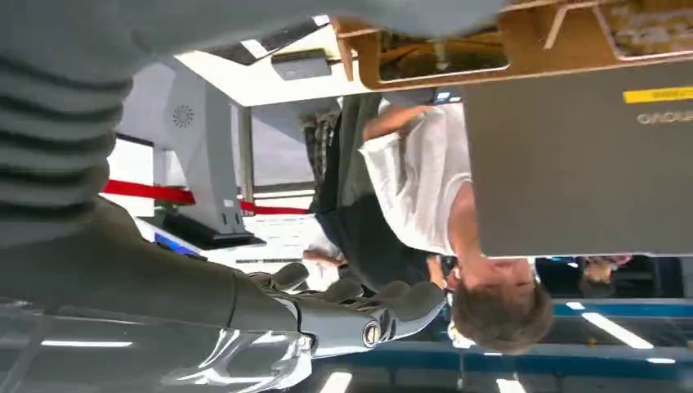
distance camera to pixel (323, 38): 40.7 centimetres
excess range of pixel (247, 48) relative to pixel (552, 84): 7.5 centimetres
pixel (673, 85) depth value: 29.4 centimetres
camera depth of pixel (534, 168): 30.2 centimetres
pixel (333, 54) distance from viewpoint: 44.6 centimetres
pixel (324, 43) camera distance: 41.8 centimetres
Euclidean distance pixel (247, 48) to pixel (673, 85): 40.2 centimetres
